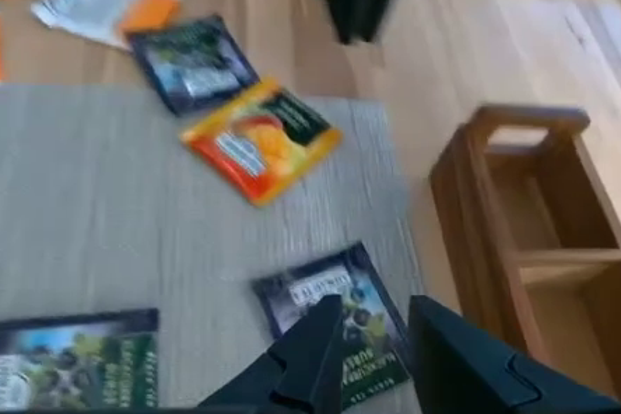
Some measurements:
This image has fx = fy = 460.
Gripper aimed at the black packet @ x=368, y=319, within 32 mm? nope
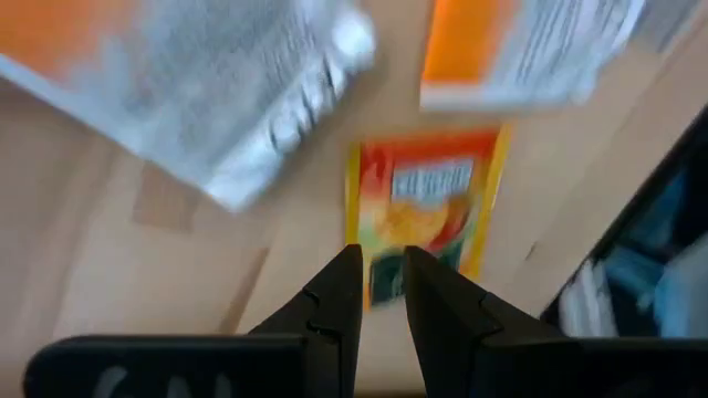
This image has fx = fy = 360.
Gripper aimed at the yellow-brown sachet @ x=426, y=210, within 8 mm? nope
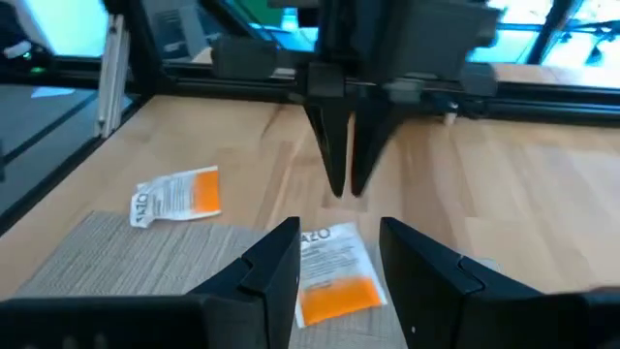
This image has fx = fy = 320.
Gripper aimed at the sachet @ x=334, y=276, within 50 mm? nope
